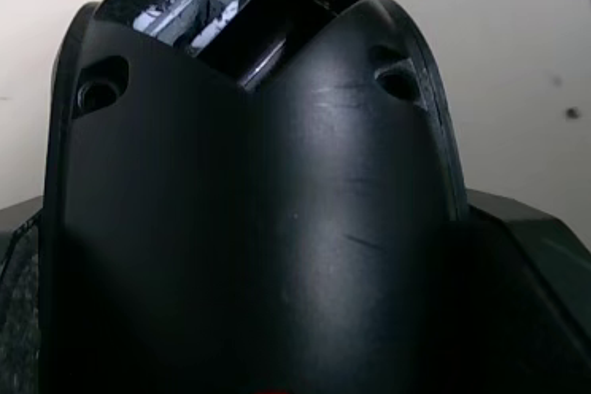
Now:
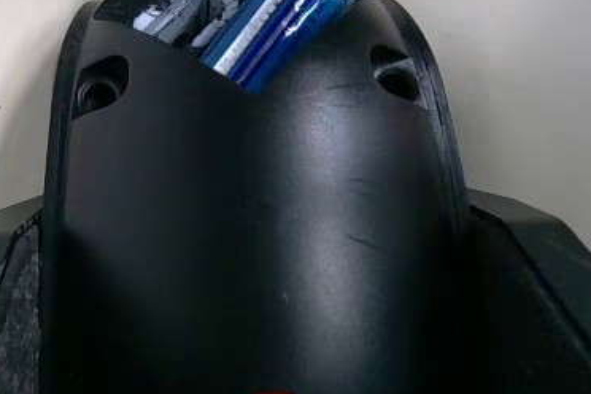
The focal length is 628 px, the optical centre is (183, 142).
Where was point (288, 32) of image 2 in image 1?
moved
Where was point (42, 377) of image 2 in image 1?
on the gripper
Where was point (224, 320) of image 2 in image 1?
moved
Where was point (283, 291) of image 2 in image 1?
moved
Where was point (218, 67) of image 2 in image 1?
moved
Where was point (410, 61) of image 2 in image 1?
on the gripper
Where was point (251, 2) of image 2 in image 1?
moved
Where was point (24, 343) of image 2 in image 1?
on the gripper
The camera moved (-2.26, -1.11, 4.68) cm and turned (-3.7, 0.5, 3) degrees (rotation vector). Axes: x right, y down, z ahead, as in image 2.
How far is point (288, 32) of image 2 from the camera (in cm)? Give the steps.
Match in image 1: it moved, so can't triangulate
Depth ≈ 9.3 cm
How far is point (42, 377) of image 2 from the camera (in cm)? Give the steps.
Match in image 1: it moves with the camera, so can't triangulate
Depth ≈ 7.7 cm
